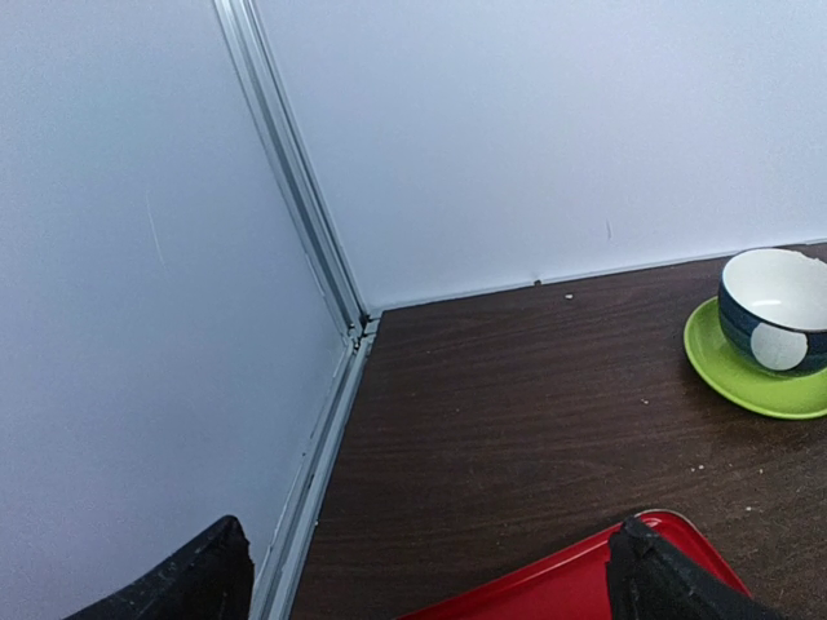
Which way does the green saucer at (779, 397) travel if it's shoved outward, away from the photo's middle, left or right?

right

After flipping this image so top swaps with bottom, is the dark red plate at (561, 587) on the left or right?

right

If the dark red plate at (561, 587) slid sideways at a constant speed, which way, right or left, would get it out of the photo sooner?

right

